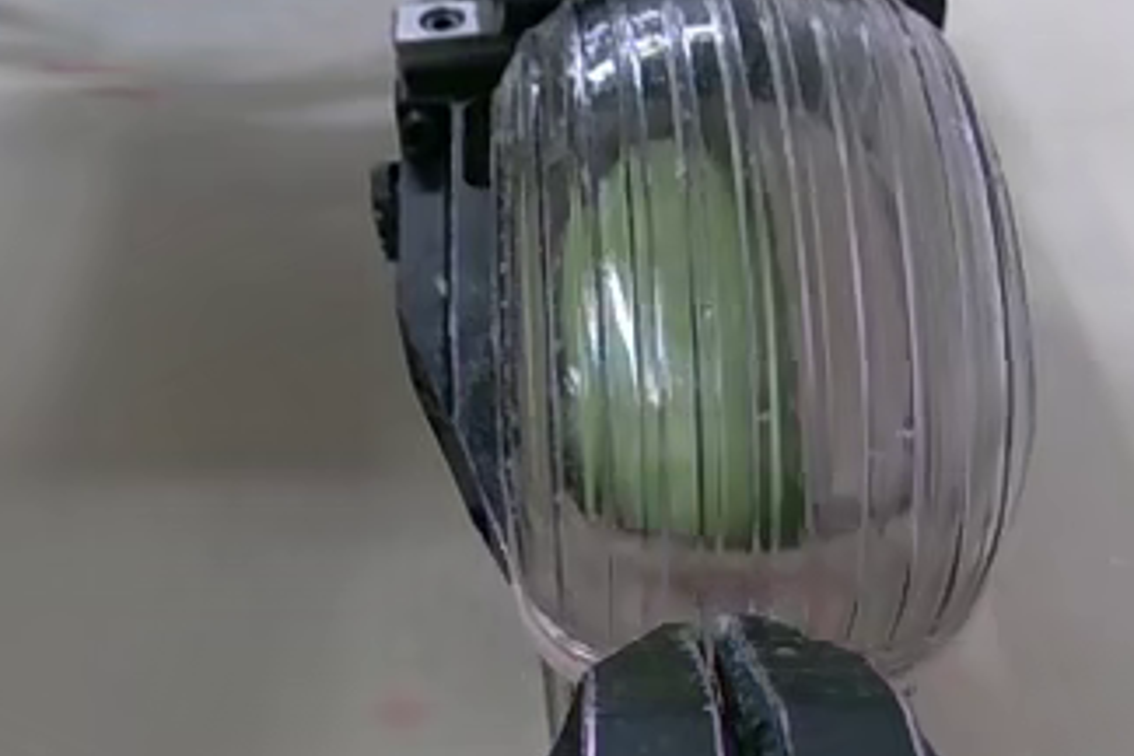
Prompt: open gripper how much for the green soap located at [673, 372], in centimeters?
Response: Approximately 2.1 centimeters.

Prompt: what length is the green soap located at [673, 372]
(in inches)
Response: close to 1.4 inches

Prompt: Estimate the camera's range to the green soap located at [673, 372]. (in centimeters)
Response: I'd estimate 12.2 centimeters.

